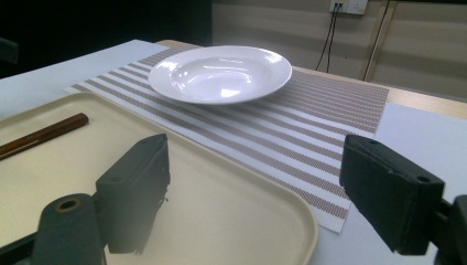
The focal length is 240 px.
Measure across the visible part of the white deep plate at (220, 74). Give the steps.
Actual size ≈ 20.3 cm
Edges: (149, 75), (290, 75)
Apparent size = 290 - 149 = 141 px
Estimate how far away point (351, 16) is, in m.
1.23
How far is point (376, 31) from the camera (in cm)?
121.0
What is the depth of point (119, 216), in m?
0.07
